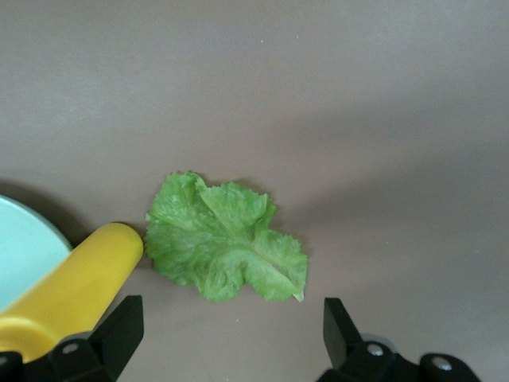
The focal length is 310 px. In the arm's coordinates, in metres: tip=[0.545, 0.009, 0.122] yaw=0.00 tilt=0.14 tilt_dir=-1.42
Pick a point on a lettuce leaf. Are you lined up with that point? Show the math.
Lettuce leaf: pixel (211, 240)
Where the gripper would land: (240, 228)
Offset right in the image ≈ -0.027 m
Offset up in the image ≈ -0.014 m
Image right, in the arm's axes = (cos(yaw), sin(yaw)) = (cos(0.00), sin(0.00)) = (1.000, 0.000)
Image up, in the arm's axes = (-sin(yaw), cos(yaw)) = (0.000, 1.000)
Move = offset right * image right + offset up * image up = -0.027 * (1.000, 0.000) + (-0.014) * (0.000, 1.000) = (-0.027, -0.014) m
New position = tip + move = (0.545, 0.009) + (-0.027, -0.014) = (0.518, -0.005) m
Distance to move = sqrt((-0.027)^2 + (-0.014)^2) = 0.030 m
Lined up (within 0.02 m)? 0.030 >= 0.02, so no
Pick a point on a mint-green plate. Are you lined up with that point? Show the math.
Mint-green plate: pixel (33, 246)
Where the gripper would land: (240, 228)
Offset right in the image ≈ -0.191 m
Offset up in the image ≈ -0.016 m
Image right, in the arm's axes = (cos(yaw), sin(yaw)) = (cos(0.00), sin(0.00)) = (1.000, 0.000)
Image up, in the arm's axes = (-sin(yaw), cos(yaw)) = (0.000, 1.000)
Move = offset right * image right + offset up * image up = -0.191 * (1.000, 0.000) + (-0.016) * (0.000, 1.000) = (-0.191, -0.016) m
New position = tip + move = (0.545, 0.009) + (-0.191, -0.016) = (0.354, -0.007) m
Distance to move = sqrt((-0.191)^2 + (-0.016)^2) = 0.192 m
Lined up (within 0.02 m)? 0.192 >= 0.02, so no
